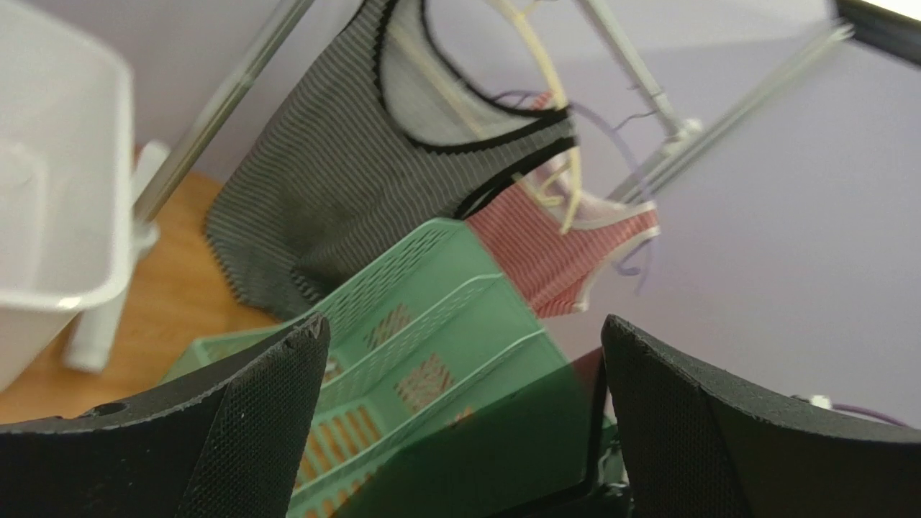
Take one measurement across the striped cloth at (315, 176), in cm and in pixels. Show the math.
True size ≈ 40.7 cm
Edge pixels: (211, 248), (462, 77)
Apparent size = √((462 − 211)² + (248 − 77)²) = 304 px
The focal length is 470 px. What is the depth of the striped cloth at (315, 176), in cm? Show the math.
Depth = focal length × true size ÷ apparent size = 470 × 40.7 ÷ 304 = 62.9 cm
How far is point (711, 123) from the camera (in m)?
0.95
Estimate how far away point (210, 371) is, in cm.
9.5
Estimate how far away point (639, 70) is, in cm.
59.6
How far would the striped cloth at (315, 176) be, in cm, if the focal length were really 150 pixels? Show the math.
Depth = focal length × true size ÷ apparent size = 150 × 40.7 ÷ 304 = 20.1 cm
